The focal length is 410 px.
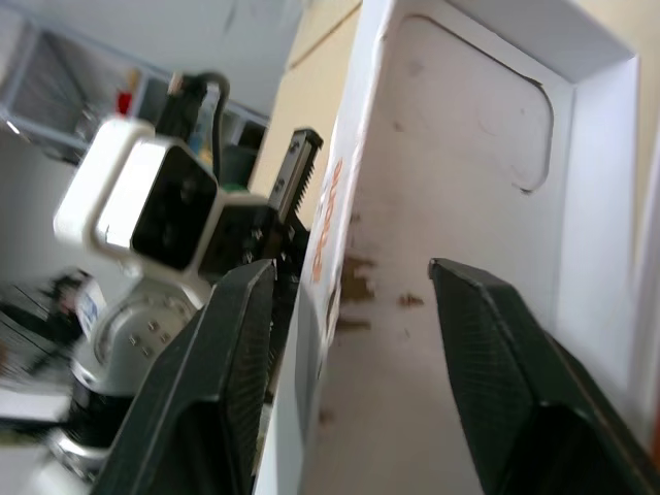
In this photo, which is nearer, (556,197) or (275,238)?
(556,197)

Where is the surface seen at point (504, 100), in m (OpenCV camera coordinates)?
(0.058, -0.047, 0.131)

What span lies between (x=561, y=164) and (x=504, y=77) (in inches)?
1.33

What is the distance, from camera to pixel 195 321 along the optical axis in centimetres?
7.0

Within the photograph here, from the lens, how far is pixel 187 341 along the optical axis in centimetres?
6.6

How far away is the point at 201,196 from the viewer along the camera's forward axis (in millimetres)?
156

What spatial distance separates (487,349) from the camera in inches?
2.72

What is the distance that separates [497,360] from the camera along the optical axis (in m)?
0.066

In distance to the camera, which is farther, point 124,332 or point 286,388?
point 124,332

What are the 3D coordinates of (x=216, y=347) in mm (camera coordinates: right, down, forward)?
(-17, 15, 62)

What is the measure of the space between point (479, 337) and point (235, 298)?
1.73 inches

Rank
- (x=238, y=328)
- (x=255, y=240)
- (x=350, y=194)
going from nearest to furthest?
(x=238, y=328), (x=350, y=194), (x=255, y=240)

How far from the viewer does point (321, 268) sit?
101 millimetres

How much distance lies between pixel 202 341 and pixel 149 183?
81 mm

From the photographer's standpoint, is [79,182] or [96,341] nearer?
[79,182]

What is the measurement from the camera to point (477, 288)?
74 mm

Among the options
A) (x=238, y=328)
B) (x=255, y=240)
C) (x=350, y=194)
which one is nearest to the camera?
(x=238, y=328)

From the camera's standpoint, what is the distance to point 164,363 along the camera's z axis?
63 millimetres

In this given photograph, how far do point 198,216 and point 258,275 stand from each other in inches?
3.40

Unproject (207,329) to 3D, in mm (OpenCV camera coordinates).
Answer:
(-19, 13, 66)

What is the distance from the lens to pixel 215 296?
7.3 centimetres

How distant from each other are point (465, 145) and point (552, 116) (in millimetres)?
37
